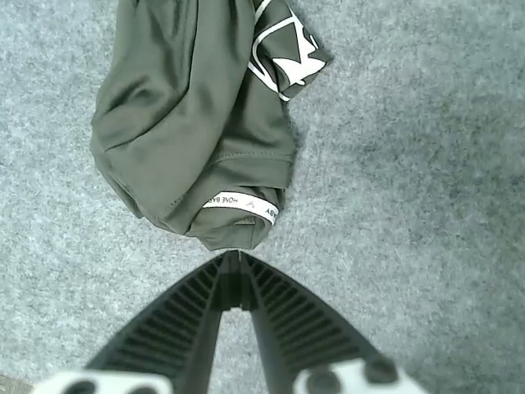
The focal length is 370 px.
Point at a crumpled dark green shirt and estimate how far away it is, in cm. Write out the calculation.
Position in the image: (189, 123)
Endpoints: (100, 91), (293, 135)
Apparent size = sqrt((293 - 100)^2 + (135 - 91)^2) = 198 px
Actual size ≈ 12.2 cm
Depth = focal length * actual size / apparent size = 370 * 12.2 / 198 = 22.8 cm
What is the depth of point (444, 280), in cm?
24.1
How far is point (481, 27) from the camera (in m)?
0.228
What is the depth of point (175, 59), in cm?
21.7
